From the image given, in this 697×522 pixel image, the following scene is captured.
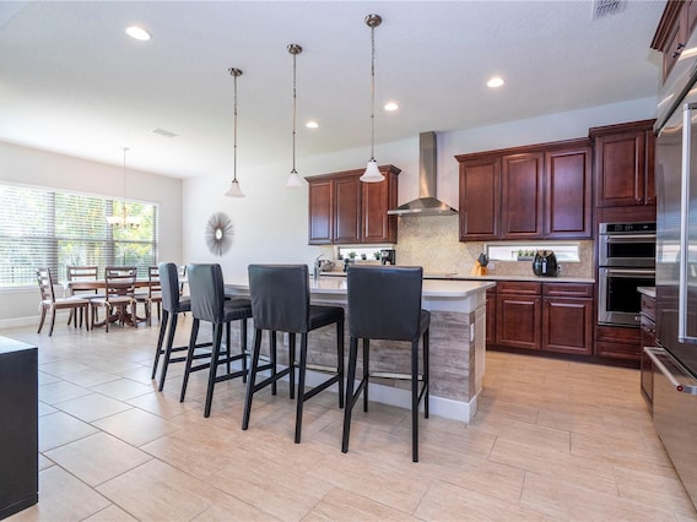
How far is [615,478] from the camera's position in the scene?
67.2 inches

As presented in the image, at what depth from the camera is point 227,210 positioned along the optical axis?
7.20 m

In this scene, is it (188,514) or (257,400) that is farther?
(257,400)

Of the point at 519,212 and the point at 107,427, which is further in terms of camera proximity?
the point at 519,212

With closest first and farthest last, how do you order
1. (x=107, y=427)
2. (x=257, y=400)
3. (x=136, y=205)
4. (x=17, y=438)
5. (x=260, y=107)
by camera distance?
(x=17, y=438)
(x=107, y=427)
(x=257, y=400)
(x=260, y=107)
(x=136, y=205)

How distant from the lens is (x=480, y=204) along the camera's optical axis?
437 centimetres

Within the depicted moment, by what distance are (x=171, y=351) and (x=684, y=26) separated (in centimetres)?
402

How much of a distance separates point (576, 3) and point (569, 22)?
22 cm

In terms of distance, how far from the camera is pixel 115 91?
3.73m

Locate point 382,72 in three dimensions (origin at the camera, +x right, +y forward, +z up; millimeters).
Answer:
(310, 3240, 1702)

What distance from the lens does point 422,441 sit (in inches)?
82.0

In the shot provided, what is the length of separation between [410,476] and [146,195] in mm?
7423

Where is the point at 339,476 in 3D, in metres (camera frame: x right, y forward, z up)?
(-0.04, 1.77, -1.05)

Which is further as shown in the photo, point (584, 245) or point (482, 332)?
point (584, 245)

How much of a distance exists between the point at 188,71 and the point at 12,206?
4399 mm

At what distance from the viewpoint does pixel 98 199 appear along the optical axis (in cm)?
668

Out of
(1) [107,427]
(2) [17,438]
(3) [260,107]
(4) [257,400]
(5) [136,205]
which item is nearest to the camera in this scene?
(2) [17,438]

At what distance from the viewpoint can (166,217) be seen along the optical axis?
7.67 metres

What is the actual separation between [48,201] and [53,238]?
23.6 inches

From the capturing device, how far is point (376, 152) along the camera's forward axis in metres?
5.51

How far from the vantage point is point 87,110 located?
427 cm

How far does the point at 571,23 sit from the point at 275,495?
3.47 m

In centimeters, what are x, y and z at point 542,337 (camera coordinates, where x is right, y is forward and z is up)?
(209, 379, -82)
